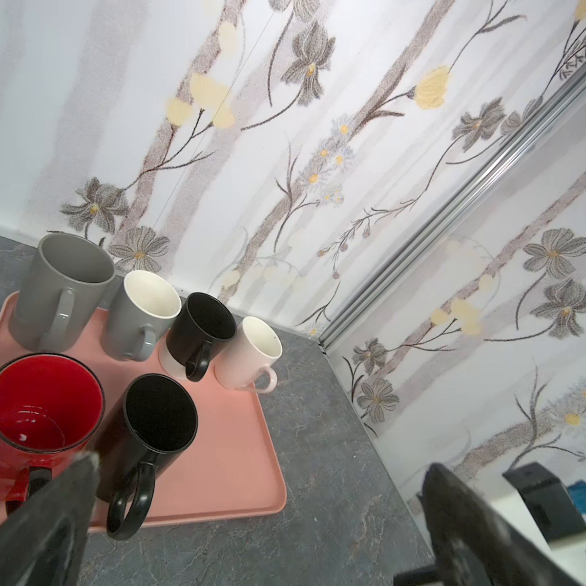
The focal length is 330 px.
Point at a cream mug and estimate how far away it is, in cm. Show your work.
Location: (249, 355)
Opposite edges: (229, 343), (277, 377)
Apparent size = sqrt((277 - 229)^2 + (377 - 343)^2) = 59 px
True size: about 8.9 cm
Depth = focal length * true size / apparent size = 330 * 8.9 / 59 = 49.8 cm
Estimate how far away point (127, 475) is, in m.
0.304
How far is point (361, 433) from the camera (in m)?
0.729
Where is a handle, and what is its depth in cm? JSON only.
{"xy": [138, 485], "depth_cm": 27.9}
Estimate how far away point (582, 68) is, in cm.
68.1
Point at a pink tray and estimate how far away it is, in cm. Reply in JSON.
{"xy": [223, 481], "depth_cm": 42.3}
